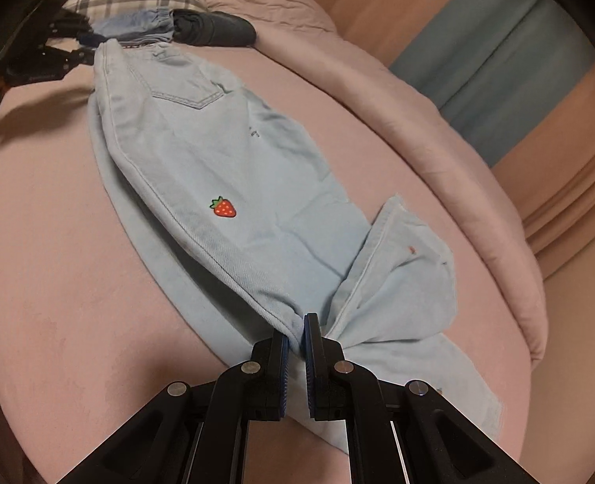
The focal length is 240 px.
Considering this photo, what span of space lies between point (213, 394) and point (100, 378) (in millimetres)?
99

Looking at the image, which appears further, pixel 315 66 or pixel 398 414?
pixel 315 66

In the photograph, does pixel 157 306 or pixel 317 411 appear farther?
pixel 157 306

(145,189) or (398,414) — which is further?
(145,189)

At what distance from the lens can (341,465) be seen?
0.379 feet

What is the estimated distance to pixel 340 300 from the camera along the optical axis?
18.0 cm

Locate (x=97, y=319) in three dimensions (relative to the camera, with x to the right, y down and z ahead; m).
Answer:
(-0.123, 0.045, 0.107)

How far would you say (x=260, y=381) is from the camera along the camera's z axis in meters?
0.073

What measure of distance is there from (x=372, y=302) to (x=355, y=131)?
0.358m

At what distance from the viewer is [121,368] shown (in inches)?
3.93

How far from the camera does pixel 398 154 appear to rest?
1.568 feet

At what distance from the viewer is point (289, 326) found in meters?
0.113

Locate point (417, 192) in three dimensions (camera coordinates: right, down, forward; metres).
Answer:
(0.222, -0.094, 0.409)

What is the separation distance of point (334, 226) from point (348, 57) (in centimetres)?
90.7

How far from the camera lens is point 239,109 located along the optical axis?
267 millimetres

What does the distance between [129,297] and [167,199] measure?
6.7cm

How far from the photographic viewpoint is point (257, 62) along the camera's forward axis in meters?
0.478

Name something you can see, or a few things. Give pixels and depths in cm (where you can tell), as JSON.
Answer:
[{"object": "pink bed", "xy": [63, 263]}, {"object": "light-blue pants", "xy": [228, 177], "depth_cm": 20.4}]
